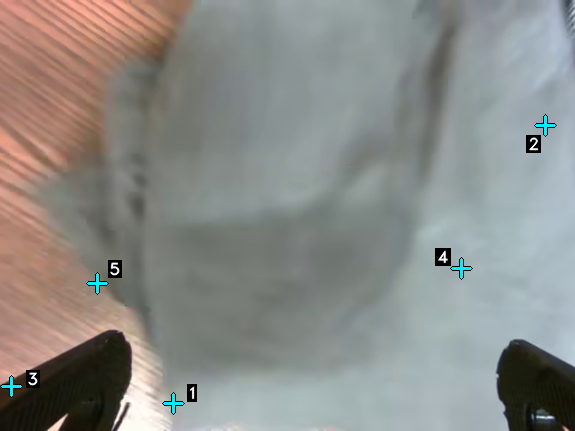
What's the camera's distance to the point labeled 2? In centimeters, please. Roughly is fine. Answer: 16 centimeters
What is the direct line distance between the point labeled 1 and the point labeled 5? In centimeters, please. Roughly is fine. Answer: 9 centimeters
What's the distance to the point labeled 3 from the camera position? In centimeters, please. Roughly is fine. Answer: 7 centimeters
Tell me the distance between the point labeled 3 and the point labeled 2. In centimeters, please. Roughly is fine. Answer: 19 centimeters
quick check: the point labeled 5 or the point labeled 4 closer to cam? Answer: The point labeled 4
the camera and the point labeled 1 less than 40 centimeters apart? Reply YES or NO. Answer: YES
